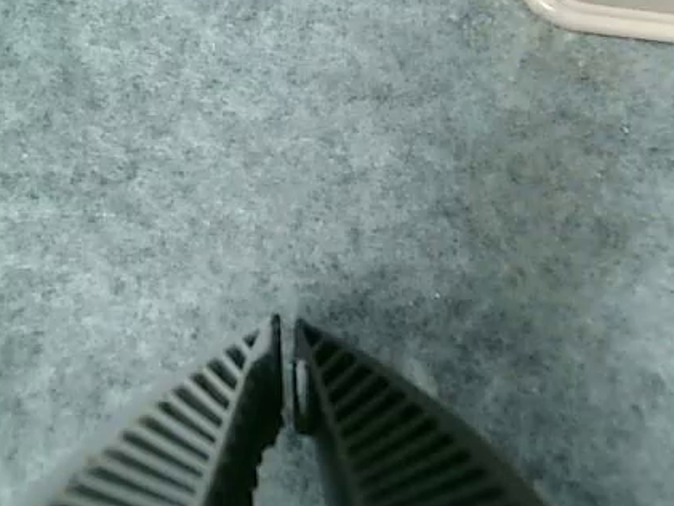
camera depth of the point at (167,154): 15.6 centimetres
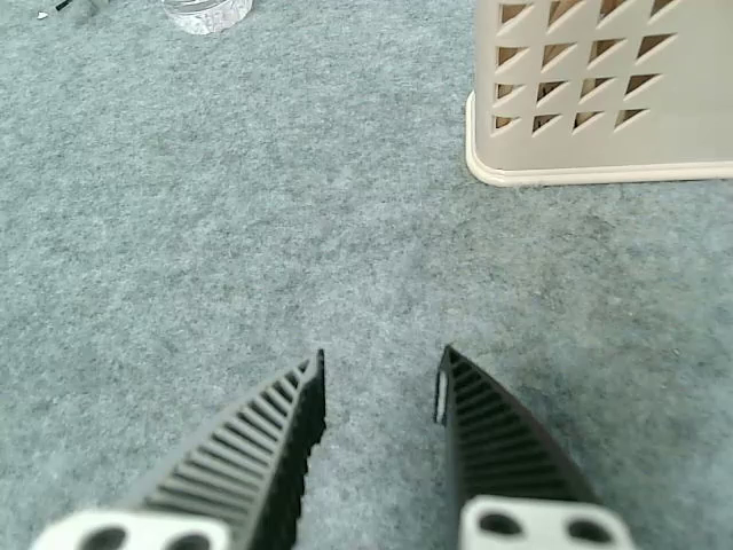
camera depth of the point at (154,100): 28.5 centimetres
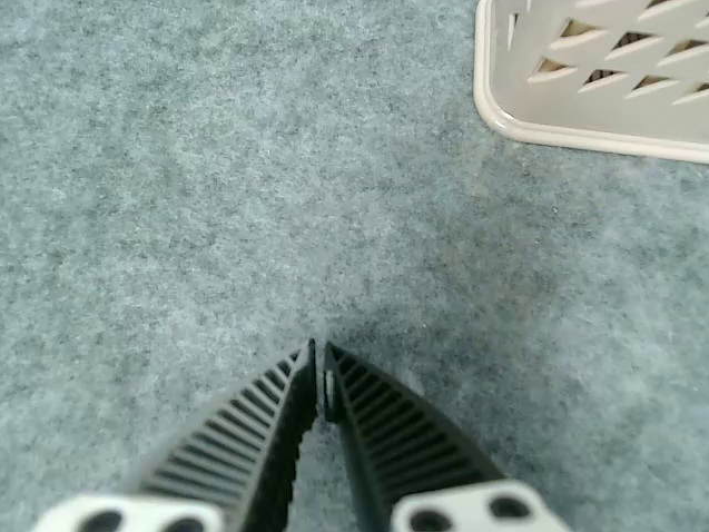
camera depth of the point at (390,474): 8.9 centimetres
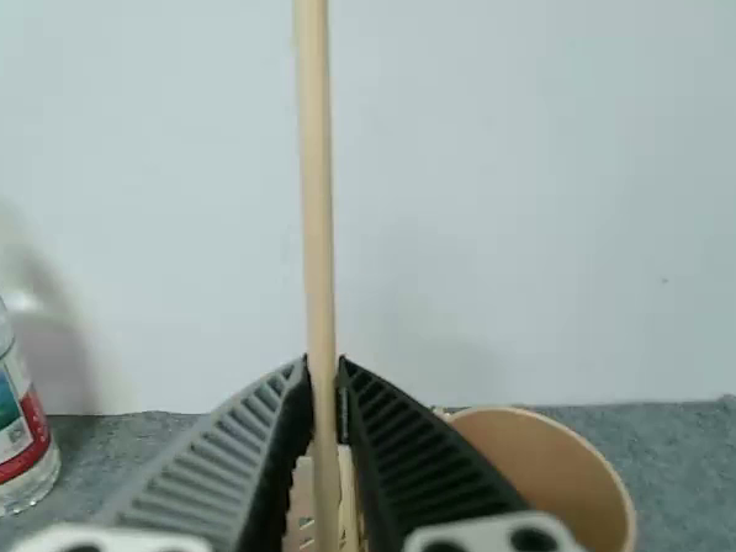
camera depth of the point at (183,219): 36.3 centimetres
